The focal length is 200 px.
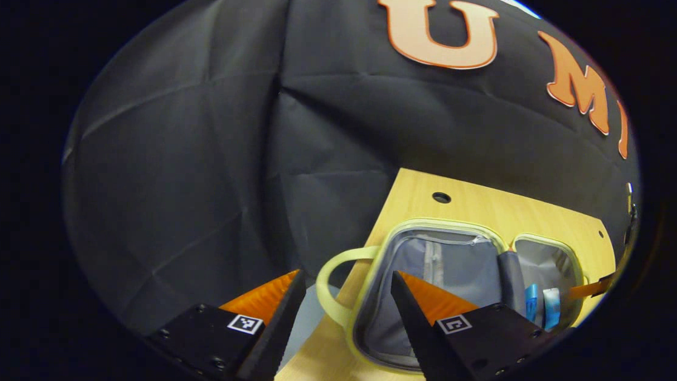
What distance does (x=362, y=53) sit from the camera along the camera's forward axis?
1.250 ft

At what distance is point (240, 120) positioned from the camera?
435mm

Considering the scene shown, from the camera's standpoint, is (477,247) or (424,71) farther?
(424,71)

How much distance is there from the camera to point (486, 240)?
0.26 meters

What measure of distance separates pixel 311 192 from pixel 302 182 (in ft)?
0.16

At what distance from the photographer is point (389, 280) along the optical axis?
231 mm

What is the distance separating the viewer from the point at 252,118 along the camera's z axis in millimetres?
461

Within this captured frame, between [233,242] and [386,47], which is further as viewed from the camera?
[233,242]

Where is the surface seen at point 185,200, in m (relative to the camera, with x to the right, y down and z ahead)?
(-0.362, 0.027, 0.344)

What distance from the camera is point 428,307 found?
0.08 meters

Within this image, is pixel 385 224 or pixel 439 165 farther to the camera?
pixel 439 165

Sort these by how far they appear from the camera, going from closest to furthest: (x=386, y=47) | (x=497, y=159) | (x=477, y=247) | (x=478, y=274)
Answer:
1. (x=478, y=274)
2. (x=477, y=247)
3. (x=386, y=47)
4. (x=497, y=159)

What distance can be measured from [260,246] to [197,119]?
0.47 m

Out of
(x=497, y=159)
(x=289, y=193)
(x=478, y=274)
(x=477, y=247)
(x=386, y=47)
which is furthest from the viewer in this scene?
(x=289, y=193)

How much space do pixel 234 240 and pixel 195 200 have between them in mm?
184

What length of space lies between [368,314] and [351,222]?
50.9 cm

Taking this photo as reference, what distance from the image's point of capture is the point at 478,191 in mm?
493

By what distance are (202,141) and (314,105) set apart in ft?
1.12

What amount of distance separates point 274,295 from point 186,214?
16.20 inches

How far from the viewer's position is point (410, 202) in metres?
0.46

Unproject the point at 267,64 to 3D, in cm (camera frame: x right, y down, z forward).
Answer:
(-22.5, -43.6, 43.6)

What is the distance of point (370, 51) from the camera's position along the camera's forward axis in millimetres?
369

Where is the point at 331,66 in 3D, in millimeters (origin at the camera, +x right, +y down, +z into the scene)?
(-25, -397, 436)
